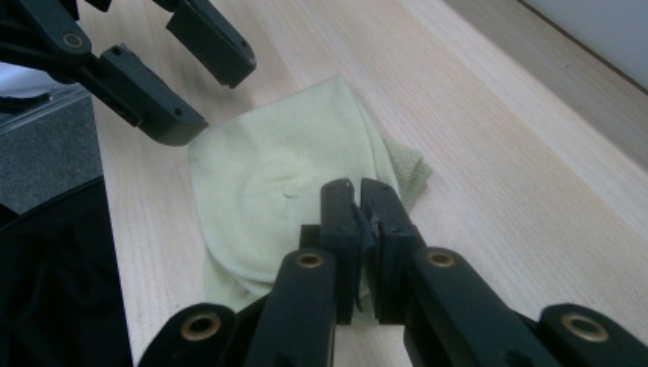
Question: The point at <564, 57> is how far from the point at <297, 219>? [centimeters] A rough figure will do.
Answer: 16 centimeters.

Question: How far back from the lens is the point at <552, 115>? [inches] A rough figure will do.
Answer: 6 inches.

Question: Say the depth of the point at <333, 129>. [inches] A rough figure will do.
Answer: 6 inches.

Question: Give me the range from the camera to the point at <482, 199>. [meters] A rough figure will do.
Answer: 0.14 meters.

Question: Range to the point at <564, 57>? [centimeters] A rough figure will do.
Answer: 17 centimeters.

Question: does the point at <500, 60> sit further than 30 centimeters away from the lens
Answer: No.

